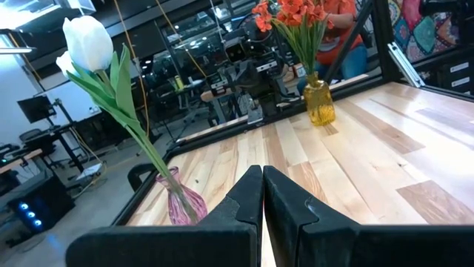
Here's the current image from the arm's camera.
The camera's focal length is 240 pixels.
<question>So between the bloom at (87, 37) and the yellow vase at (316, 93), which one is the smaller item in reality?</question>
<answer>the bloom</answer>
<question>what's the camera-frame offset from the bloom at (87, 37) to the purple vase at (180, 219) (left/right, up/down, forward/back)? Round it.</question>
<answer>2 inches right, 9 inches down, 7 inches forward</answer>
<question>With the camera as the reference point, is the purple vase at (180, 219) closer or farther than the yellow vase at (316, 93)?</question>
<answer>closer</answer>
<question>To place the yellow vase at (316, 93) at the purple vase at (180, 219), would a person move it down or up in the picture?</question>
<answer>down</answer>
